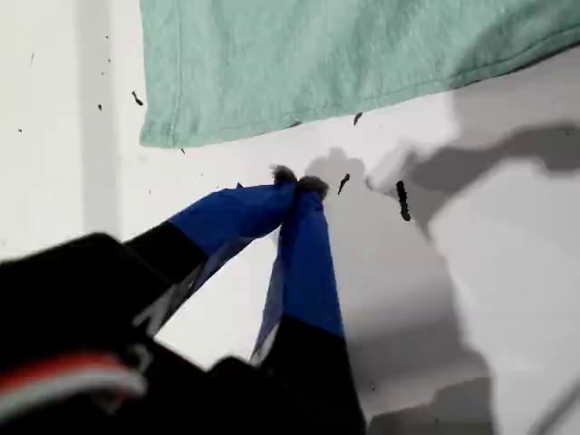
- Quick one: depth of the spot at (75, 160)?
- About 26.4 cm.
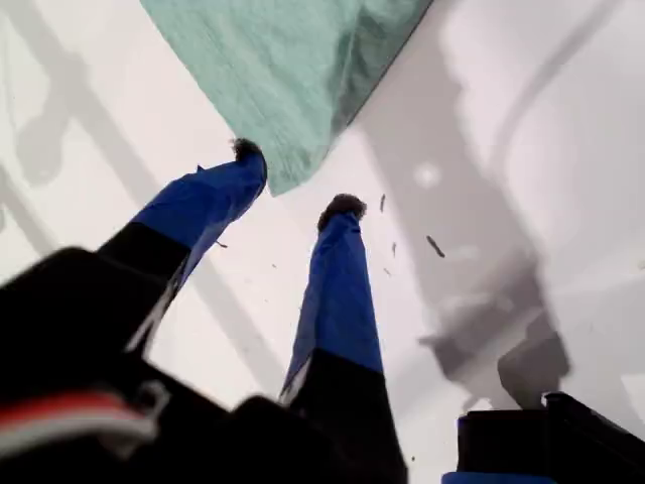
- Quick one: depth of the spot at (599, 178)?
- About 23.5 cm.
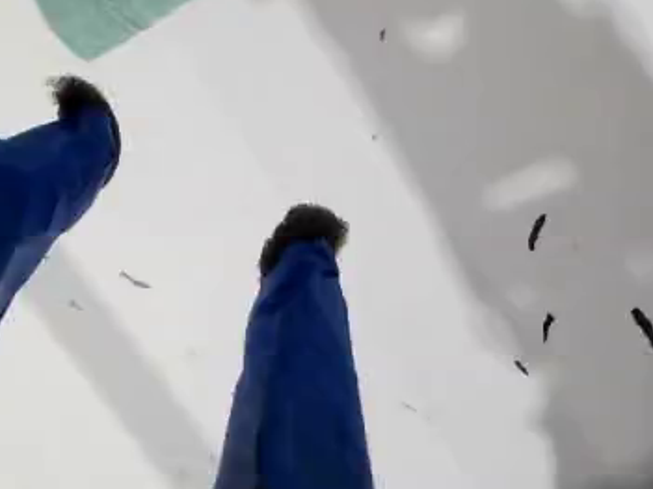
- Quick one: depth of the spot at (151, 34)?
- About 23.4 cm.
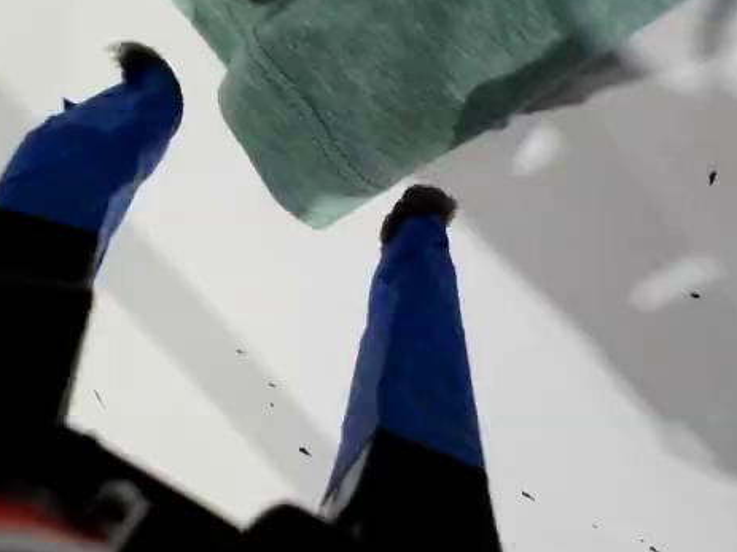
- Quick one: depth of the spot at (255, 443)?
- About 25.0 cm.
